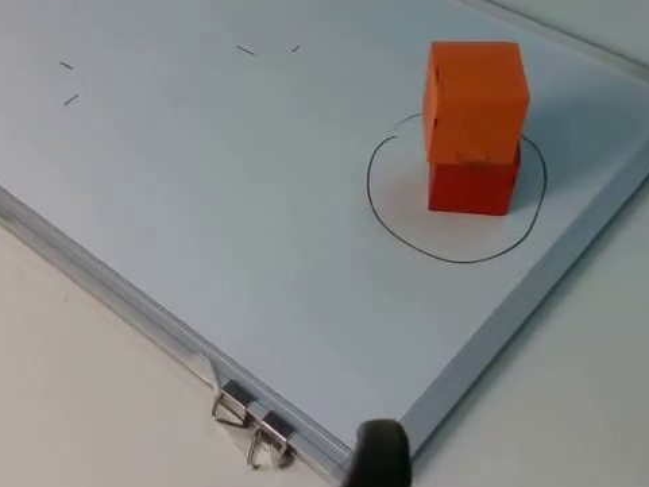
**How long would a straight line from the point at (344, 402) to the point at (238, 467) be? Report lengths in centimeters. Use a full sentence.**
In the real scene, the point at (344, 402) and the point at (238, 467) are separated by 6.4 centimeters, point to point.

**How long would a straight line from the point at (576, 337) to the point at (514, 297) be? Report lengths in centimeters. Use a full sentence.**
In the real scene, the point at (576, 337) and the point at (514, 297) are separated by 4.2 centimeters, point to point.

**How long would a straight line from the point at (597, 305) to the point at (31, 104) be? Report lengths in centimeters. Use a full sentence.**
In the real scene, the point at (597, 305) and the point at (31, 104) are separated by 41.7 centimeters, point to point.

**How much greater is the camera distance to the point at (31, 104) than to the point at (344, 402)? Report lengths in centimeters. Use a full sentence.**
How much farther the point at (31, 104) is than the point at (344, 402) from the camera: 16.9 centimeters.

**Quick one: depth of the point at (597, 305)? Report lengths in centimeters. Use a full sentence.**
Relative to the camera, the point at (597, 305) sits at a depth of 48.1 centimeters.

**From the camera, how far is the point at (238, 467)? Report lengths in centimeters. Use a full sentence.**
Along the camera's viewing axis, the point at (238, 467) is 42.6 centimeters out.

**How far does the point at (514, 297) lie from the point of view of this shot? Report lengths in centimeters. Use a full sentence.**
The distance between the camera and the point at (514, 297) comes out to 48.4 centimeters.

